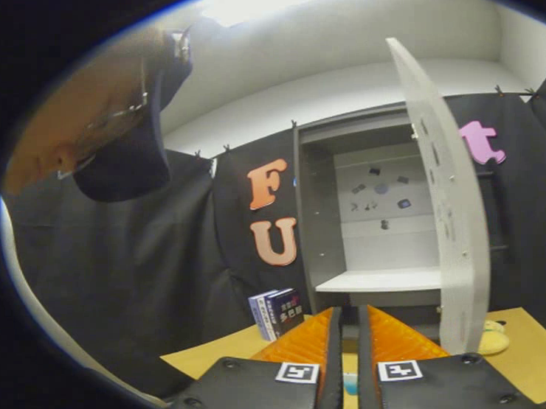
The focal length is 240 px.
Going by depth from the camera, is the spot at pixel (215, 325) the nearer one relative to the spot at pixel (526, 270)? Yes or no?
no
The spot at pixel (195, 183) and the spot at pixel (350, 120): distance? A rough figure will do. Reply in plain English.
The straight-line distance between the spot at pixel (195, 183) and the spot at pixel (350, 120) is 1115 mm.
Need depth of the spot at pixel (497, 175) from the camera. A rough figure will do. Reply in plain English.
The range from the camera to the spot at pixel (497, 175) is 652 mm.
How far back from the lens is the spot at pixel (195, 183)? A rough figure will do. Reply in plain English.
The estimated depth of the spot at pixel (195, 183) from the camera is 1532 mm.
